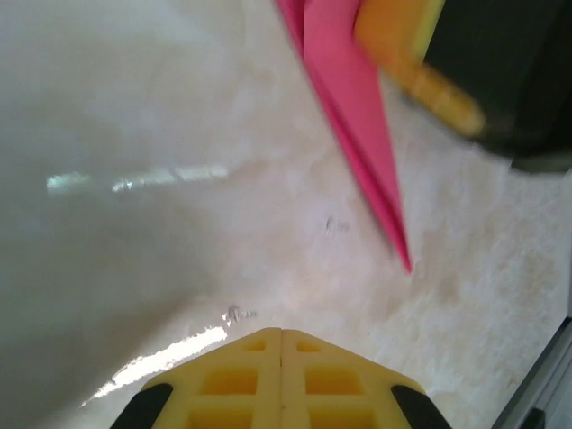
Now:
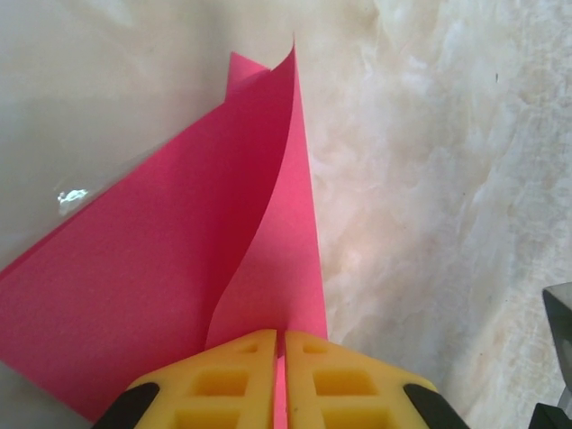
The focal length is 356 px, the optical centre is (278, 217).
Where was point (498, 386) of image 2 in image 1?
[487, 281]
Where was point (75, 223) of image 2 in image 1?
out of view
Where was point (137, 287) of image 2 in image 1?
out of view
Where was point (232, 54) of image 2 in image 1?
out of view
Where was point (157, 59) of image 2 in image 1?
out of view
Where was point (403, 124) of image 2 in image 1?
out of view
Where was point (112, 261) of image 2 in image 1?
out of view
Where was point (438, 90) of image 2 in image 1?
out of view
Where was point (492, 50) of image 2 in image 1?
out of view
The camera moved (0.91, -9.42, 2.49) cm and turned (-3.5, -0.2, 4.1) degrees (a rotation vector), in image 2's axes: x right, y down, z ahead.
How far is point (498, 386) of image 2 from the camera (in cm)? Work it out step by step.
Same point in image 1: (487, 281)
Lens distortion: small
Without the rotation = (487, 281) rotated by (3.5, 0.2, -4.1) degrees = (490, 244)
Shift in y = 244 − 386 = -142 px
Pixels from centre = 244 − 217 = 27 px
Depth = (focal length × move down − pixels from centre × move ahead) / shift = (356 × (-9.42) − 27 × 2.49) / (-142) = (-3353.52 − 67.23) / (-142) = -3420.75 / (-142) = 24.1 cm
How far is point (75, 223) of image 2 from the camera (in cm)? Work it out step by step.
Same point in image 1: out of view, so can't triangulate
Depth by eye ≈ 6.4 cm
